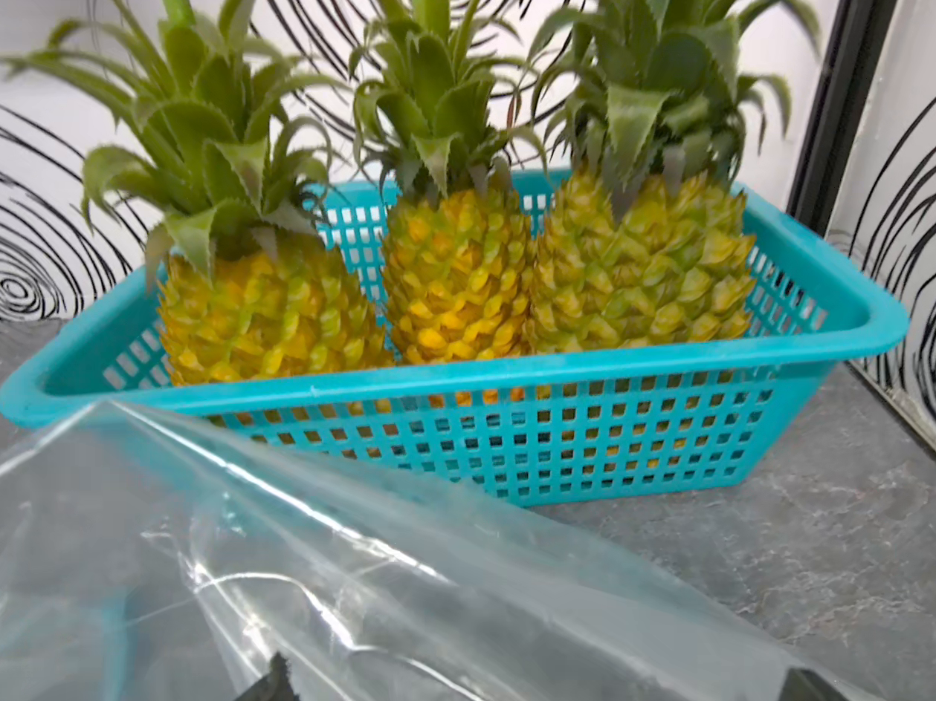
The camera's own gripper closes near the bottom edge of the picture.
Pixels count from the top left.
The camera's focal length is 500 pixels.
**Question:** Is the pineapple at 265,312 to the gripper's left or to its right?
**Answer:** left

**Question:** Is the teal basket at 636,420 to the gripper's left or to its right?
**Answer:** right

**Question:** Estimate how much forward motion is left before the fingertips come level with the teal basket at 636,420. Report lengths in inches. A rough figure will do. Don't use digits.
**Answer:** five inches

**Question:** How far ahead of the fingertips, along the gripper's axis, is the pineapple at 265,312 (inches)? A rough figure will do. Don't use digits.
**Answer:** five inches

